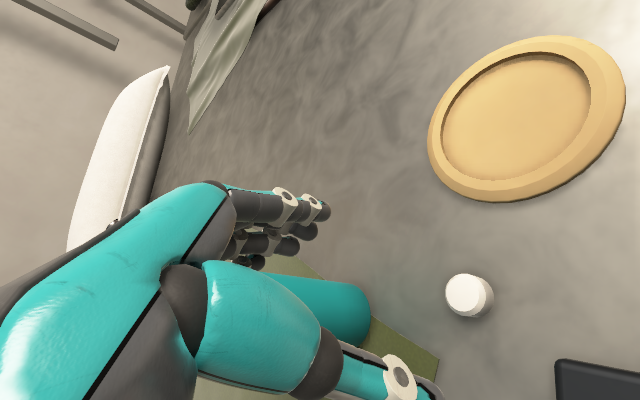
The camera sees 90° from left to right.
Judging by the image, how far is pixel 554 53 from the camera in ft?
0.792

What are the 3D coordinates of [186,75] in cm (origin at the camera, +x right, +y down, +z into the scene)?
(-51.5, -48.0, 124.7)

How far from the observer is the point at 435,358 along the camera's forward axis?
248 mm

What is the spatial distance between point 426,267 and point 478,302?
5.9 centimetres

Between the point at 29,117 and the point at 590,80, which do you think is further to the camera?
the point at 29,117

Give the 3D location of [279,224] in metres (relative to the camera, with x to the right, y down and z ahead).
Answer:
(-0.014, 0.009, 0.114)

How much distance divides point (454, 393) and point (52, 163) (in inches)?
79.34

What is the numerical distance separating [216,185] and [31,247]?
197.0 cm

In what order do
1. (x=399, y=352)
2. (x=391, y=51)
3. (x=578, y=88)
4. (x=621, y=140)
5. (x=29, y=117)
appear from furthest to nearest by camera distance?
(x=29, y=117), (x=391, y=51), (x=399, y=352), (x=578, y=88), (x=621, y=140)

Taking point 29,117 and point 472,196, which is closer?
point 472,196

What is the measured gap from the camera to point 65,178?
1641mm

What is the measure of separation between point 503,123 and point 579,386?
184 millimetres

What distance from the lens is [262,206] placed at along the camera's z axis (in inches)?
3.98

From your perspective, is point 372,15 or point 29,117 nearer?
point 372,15

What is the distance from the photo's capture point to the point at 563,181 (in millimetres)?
217

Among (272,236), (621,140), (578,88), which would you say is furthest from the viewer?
(578,88)

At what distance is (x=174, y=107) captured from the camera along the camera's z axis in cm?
124.6

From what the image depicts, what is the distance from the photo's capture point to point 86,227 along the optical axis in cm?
93.0

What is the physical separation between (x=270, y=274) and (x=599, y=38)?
296mm

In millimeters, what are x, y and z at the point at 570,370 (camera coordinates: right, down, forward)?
(135, 92, 174)

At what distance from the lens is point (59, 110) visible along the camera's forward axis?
1660 millimetres

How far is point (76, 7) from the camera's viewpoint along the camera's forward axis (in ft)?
5.795

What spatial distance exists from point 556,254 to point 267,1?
0.757 m
